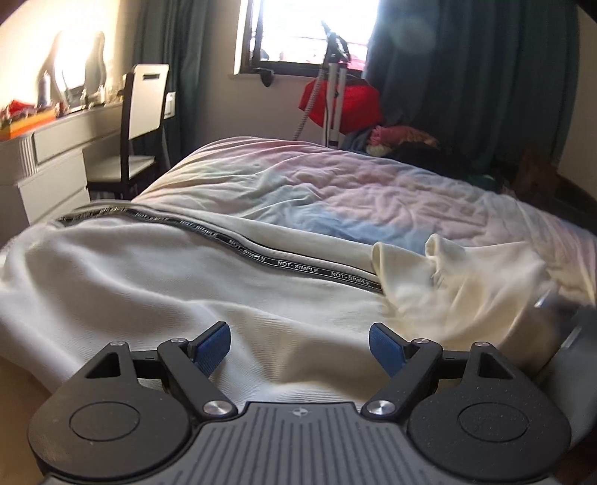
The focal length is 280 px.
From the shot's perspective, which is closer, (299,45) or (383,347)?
(383,347)

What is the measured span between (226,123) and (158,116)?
531 mm

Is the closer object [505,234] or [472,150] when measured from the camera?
[505,234]

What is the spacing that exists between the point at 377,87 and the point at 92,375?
5.476ft

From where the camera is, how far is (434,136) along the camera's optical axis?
1413 millimetres

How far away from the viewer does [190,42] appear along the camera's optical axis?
49.22 inches

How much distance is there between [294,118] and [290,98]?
0.438 feet

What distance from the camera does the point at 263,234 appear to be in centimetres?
30.4

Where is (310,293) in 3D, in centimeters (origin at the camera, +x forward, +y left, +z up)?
(25.8, -0.9, -3.1)

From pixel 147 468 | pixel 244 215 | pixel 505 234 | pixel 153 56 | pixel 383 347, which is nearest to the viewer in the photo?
pixel 147 468

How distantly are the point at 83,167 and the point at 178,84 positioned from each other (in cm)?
95.1

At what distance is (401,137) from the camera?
1265mm

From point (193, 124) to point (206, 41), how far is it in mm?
595

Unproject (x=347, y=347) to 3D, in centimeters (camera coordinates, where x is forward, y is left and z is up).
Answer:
(17.5, -3.1, -5.8)

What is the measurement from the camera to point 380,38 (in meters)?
1.136

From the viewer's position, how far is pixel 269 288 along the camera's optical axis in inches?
9.99

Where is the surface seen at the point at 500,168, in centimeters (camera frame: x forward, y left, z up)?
(140.3, -130.9, 59.6)

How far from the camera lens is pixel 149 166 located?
1.251m

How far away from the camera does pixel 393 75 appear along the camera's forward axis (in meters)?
1.244

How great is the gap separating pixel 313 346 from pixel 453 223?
1.342 ft

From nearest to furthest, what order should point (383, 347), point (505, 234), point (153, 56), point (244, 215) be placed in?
point (383, 347), point (244, 215), point (505, 234), point (153, 56)

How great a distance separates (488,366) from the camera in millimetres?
78
